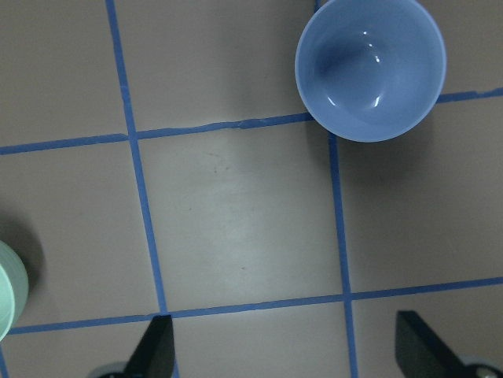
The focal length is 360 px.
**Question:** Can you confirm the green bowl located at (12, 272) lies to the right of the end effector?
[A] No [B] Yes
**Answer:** [A] No

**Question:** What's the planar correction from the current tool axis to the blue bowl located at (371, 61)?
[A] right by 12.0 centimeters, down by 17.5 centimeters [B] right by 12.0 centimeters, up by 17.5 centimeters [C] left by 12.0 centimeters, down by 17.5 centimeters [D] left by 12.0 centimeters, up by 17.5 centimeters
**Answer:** [B] right by 12.0 centimeters, up by 17.5 centimeters

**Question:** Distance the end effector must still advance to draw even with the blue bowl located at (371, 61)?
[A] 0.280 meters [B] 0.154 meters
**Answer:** [A] 0.280 meters

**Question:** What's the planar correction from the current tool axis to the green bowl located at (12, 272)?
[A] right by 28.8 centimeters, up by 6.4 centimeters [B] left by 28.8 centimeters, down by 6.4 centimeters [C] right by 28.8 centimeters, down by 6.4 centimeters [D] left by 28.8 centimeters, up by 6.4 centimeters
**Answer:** [B] left by 28.8 centimeters, down by 6.4 centimeters

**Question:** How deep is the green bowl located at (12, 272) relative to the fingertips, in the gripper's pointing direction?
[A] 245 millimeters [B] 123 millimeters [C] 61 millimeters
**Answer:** [A] 245 millimeters

